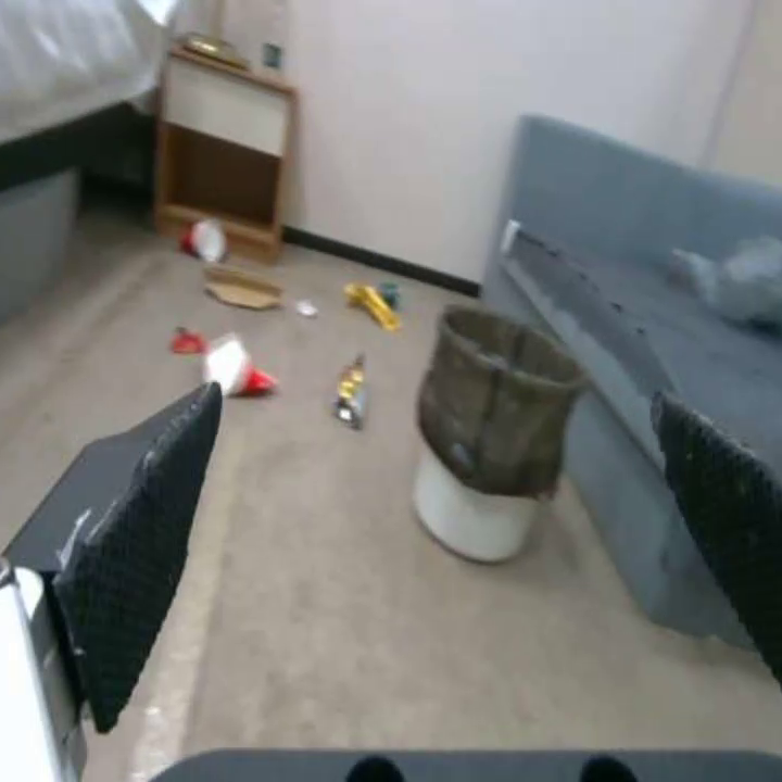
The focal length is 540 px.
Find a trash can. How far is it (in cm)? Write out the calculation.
Position in the image: (502, 383)
Endpoints: (418, 419), (561, 456)
Apparent size = sqrt((561 - 418)^2 + (456 - 419)^2) = 148 px
True size: about 22.7 cm
Distance = focal length * true size / apparent size = 540 * 22.7 / 148 = 82.8 cm
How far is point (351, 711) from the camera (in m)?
0.608
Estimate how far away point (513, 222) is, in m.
1.784
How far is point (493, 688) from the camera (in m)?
0.684
